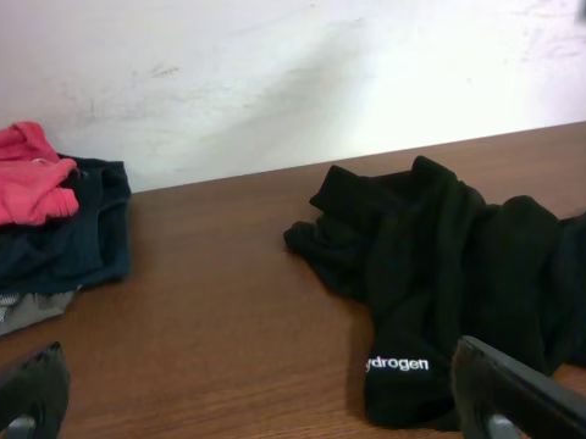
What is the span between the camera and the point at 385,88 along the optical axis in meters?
0.609

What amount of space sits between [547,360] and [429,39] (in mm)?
467

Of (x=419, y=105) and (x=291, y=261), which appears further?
(x=419, y=105)

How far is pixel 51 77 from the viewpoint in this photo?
50.6 cm

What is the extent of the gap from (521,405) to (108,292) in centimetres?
39.9

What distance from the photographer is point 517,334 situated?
30.5 cm

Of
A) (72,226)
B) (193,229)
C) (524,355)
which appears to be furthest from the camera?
(193,229)

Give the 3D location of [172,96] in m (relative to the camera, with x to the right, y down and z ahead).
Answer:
(-0.171, -0.174, 0.551)

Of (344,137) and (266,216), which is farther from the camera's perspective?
(344,137)

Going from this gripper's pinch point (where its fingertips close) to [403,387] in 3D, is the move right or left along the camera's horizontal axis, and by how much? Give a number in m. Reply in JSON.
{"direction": "right", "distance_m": 0.083}

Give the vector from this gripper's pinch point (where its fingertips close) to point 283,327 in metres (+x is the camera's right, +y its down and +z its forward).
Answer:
(0.000, 0.058, 0.244)

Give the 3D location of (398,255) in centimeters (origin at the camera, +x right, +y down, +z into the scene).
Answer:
(10.1, 3.5, 39.3)

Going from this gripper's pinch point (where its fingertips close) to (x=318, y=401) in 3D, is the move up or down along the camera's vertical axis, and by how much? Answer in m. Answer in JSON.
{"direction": "down", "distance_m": 0.093}

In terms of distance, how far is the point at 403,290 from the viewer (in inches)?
14.27

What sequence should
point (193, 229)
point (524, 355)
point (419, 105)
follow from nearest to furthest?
point (524, 355), point (193, 229), point (419, 105)

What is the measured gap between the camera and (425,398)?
0.268m

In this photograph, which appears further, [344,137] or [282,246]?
[344,137]

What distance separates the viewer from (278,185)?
22.91 inches

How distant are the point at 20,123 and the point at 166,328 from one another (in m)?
0.377

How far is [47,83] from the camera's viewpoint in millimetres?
509

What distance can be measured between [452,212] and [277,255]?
0.591 feet

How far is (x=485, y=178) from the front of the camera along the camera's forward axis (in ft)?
1.803

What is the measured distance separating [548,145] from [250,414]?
603mm

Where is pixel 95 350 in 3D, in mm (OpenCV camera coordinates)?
(-170, 113, 327)

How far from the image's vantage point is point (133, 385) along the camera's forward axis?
294 mm

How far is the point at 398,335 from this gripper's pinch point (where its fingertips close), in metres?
0.247

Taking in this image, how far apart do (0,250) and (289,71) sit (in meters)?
0.422
